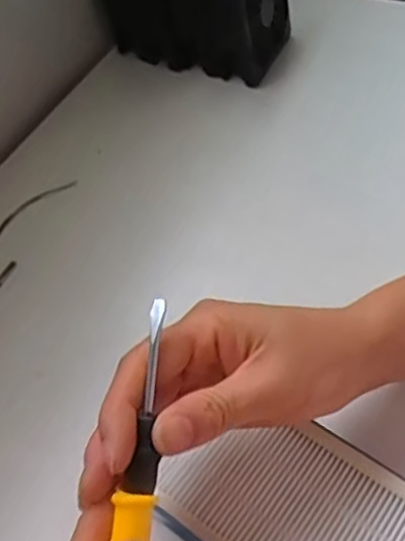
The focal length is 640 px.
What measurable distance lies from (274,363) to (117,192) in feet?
0.871

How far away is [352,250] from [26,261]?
23.9 centimetres

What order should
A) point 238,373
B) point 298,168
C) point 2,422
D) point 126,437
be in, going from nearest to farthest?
1. point 126,437
2. point 238,373
3. point 2,422
4. point 298,168

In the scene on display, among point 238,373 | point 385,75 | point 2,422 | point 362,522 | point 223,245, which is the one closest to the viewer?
point 238,373

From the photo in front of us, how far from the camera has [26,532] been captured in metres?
0.345

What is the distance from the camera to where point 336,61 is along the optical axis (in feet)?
1.942

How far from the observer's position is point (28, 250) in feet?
1.513

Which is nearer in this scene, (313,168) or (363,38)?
(313,168)

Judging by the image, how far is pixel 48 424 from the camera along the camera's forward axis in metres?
0.380

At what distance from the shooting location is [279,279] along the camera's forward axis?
0.440m

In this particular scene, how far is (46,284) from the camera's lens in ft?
1.454

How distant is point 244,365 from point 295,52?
0.414m

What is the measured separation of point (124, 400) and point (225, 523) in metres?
0.105

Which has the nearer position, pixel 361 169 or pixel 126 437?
pixel 126 437

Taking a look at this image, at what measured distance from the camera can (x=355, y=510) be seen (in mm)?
310

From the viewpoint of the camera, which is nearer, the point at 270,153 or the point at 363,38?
the point at 270,153

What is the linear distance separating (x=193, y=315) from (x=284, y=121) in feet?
1.031

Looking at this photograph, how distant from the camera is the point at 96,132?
523 mm

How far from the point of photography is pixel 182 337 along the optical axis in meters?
0.273

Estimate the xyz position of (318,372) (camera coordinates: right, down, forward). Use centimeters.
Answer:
(5.0, 4.4, 27.3)

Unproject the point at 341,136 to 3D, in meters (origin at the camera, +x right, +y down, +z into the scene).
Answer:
(0.120, -0.116, 0.549)

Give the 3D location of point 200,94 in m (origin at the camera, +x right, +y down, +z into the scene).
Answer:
(-0.001, -0.156, 0.569)
